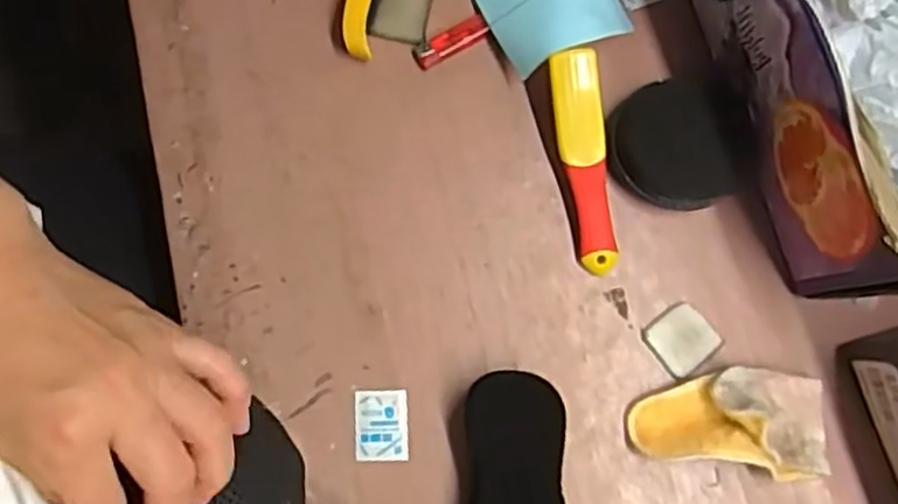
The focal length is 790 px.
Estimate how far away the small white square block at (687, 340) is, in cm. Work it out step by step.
Edges: (660, 313), (703, 364)
Actual size: about 4.6 cm
Apparent size = sqrt((703 - 660)^2 + (364 - 313)^2) = 67 px
Depth = focal length * actual size / apparent size = 790 * 4.6 / 67 = 54.2 cm
